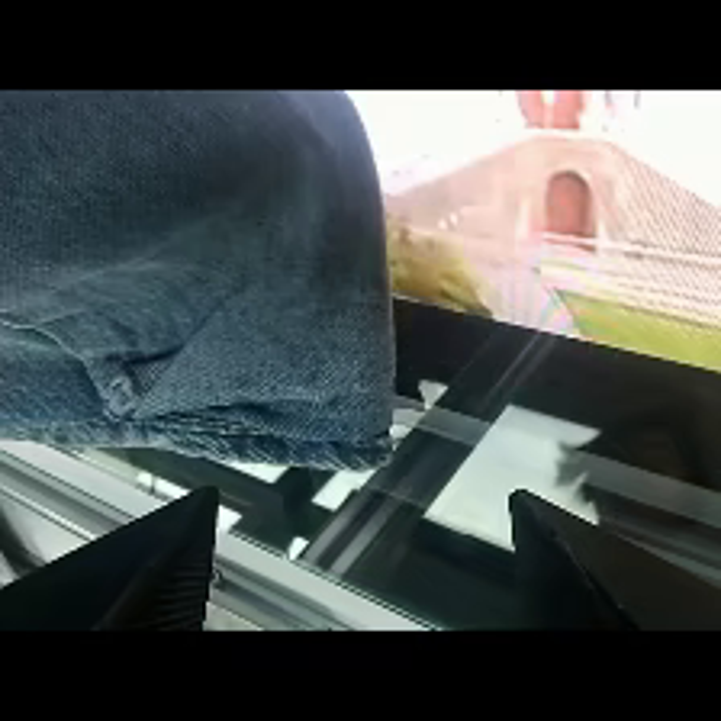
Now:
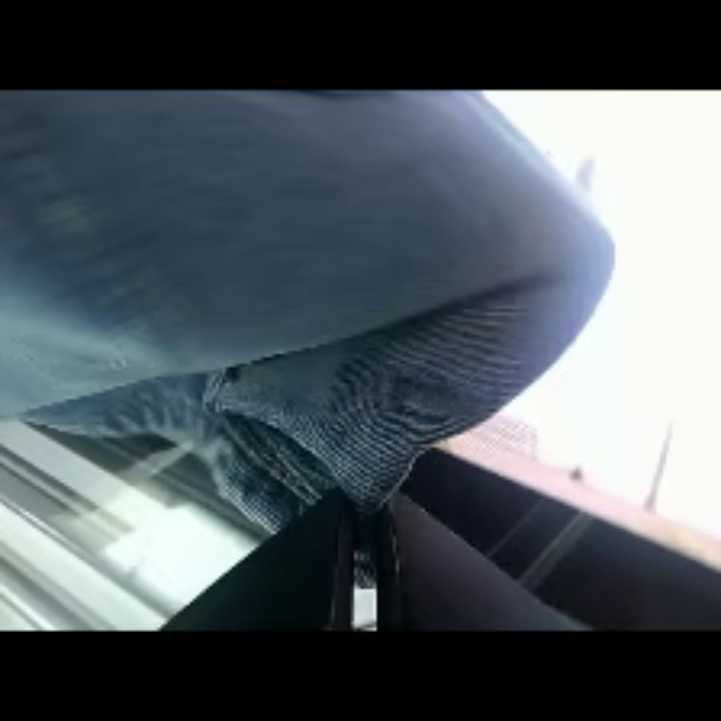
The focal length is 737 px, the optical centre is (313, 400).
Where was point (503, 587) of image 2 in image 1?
on the gripper
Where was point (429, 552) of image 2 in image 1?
on the gripper
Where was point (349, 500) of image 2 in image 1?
on the gripper
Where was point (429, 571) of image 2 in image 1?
on the gripper
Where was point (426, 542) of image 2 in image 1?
on the gripper
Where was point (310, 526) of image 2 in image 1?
on the gripper
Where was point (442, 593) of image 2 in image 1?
on the gripper
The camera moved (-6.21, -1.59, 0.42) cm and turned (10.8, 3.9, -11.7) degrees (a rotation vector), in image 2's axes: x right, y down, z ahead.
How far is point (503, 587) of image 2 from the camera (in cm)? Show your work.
Same point in image 1: it moves with the camera, so can't triangulate
Estimated depth ≈ 11.5 cm
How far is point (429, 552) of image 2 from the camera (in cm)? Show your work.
Same point in image 1: it moves with the camera, so can't triangulate
Estimated depth ≈ 12.8 cm
